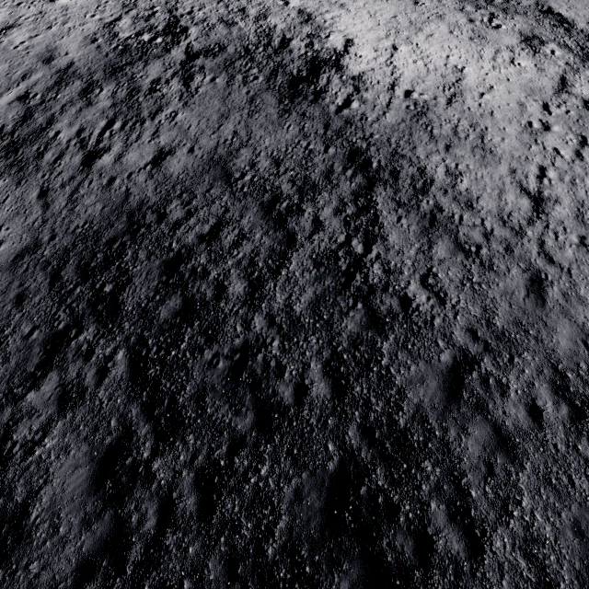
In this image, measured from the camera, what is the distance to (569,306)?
8.75 m

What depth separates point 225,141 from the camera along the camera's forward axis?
42.3ft

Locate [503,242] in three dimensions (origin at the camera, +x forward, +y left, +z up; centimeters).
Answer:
(1000, -711, 177)

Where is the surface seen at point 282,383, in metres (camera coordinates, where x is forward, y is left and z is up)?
(8.10, 0.34, -2.44)

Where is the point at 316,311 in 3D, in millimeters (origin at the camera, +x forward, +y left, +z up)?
(9016, -662, -521)

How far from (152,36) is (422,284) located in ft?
69.0

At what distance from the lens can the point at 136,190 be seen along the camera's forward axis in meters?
11.8

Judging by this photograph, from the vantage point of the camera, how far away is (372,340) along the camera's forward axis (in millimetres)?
8477

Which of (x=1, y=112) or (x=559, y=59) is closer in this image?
(x=1, y=112)

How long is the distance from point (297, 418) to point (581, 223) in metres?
12.0

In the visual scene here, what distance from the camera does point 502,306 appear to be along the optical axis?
29.0ft

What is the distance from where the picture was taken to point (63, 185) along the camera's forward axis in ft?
39.5

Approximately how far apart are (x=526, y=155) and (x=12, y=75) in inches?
991

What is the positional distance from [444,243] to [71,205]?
14.0 meters

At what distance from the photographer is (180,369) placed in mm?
8516

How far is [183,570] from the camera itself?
6473 millimetres

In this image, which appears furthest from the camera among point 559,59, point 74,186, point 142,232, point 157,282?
point 559,59

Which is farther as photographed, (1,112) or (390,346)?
(1,112)

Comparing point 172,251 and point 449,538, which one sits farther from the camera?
point 172,251

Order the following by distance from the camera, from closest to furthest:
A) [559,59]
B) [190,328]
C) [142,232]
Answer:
[190,328]
[142,232]
[559,59]

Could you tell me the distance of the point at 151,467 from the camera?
24.4 feet

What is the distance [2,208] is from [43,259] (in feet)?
11.5

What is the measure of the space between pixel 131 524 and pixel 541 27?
3558 cm
